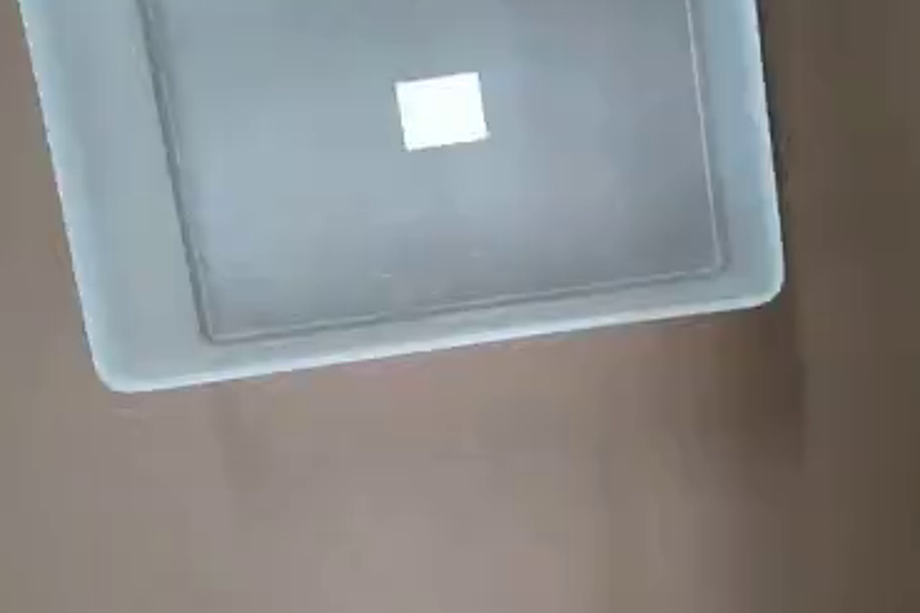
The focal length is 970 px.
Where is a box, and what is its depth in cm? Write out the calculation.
Position in the image: (427, 330)
Opposite edges: (46, 122), (757, 23)
Size in the image = √((757 - 46)² + (122 - 23)²) = 718 px
Physical size ≈ 32.1 cm
Distance from the camera = focal length · physical size / size in the image = 970 · 32.1 / 718 = 43.4 cm
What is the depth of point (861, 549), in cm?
55.9
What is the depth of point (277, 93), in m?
0.528
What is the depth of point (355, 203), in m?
0.537
